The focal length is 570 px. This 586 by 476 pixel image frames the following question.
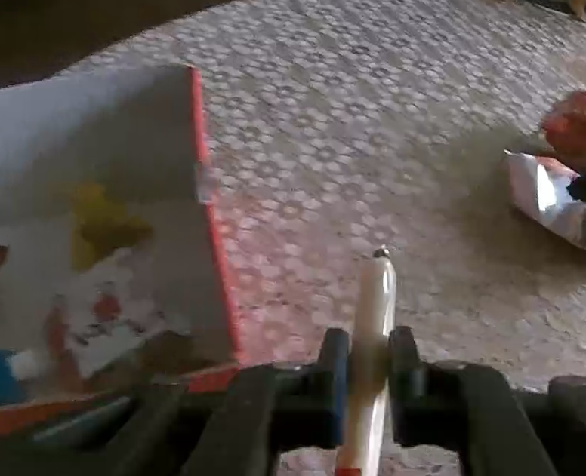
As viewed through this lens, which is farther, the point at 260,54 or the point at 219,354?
the point at 260,54

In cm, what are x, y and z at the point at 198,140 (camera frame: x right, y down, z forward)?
(-4.8, -4.8, 28.0)

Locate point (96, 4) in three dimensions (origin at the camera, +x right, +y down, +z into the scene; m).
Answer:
(-0.635, -0.713, 1.581)

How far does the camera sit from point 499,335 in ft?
1.069

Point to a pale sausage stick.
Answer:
(369, 337)

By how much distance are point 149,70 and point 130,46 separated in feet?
0.817

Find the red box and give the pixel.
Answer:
(205, 216)

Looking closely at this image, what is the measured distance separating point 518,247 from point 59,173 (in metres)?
0.321

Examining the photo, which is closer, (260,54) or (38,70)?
(260,54)

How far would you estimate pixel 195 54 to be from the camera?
0.528 metres

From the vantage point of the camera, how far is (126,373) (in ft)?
0.924

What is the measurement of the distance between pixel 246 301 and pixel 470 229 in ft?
0.536

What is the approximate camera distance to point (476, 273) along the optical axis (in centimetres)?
35.8

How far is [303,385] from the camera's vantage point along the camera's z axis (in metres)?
0.101

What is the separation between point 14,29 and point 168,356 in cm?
161.1

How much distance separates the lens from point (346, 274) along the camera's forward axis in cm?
35.9

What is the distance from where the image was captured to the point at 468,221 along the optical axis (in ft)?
1.277

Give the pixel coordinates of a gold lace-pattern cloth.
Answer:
(384, 118)

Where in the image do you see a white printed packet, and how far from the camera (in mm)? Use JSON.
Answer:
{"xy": [105, 326], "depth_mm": 291}

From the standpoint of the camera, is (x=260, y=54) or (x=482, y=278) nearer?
(x=482, y=278)

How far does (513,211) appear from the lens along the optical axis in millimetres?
395
